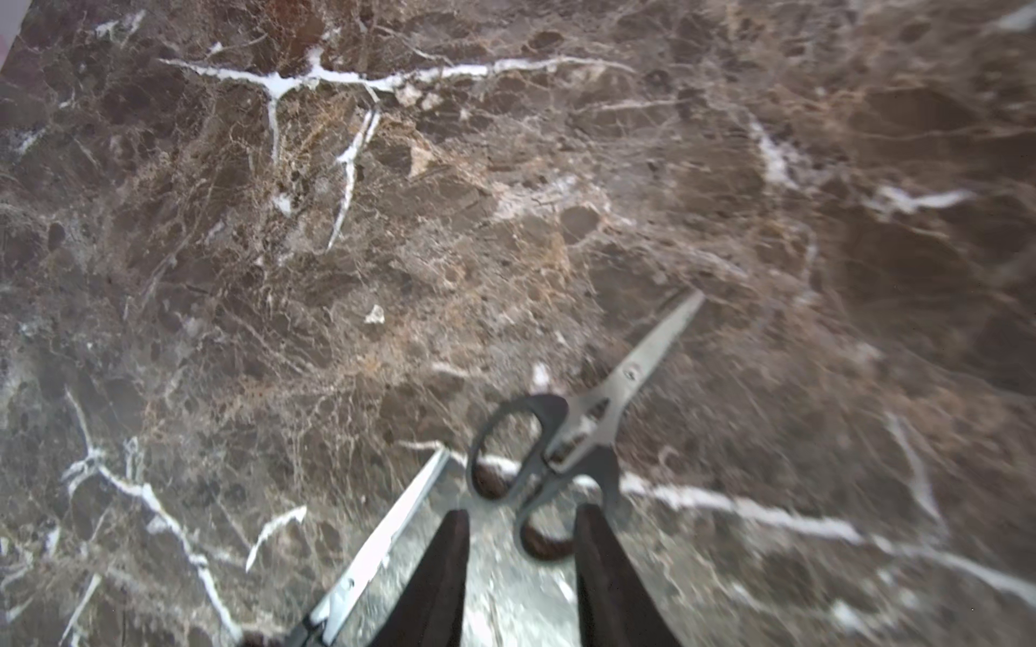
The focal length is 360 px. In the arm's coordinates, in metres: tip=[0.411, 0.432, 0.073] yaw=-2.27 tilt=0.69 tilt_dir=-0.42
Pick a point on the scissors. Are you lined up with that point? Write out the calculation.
Scissors: at (559, 412)
Going straight down, the gripper lands at: (544, 486)
Gap right in the image: about 0.006 m
Gap up in the image: about 0.027 m
Image right, in the arm's axes = (cos(yaw), sin(yaw)) = (cos(-2.27), sin(-2.27)) = (-0.644, -0.765)
Image up, in the arm's axes = (-sin(yaw), cos(yaw)) = (0.765, -0.644)
Move = gap right * image right + gap up * image up = 0.006 * (-0.644, -0.765) + 0.027 * (0.765, -0.644) = (0.017, -0.022) m
New position = tip + move = (0.411, 0.432) + (0.017, -0.022) = (0.428, 0.410) m
Length of the move = sqrt(0.017^2 + (-0.022)^2) = 0.028 m
Lined up (within 0.02 m)? 0.028 >= 0.02, so no
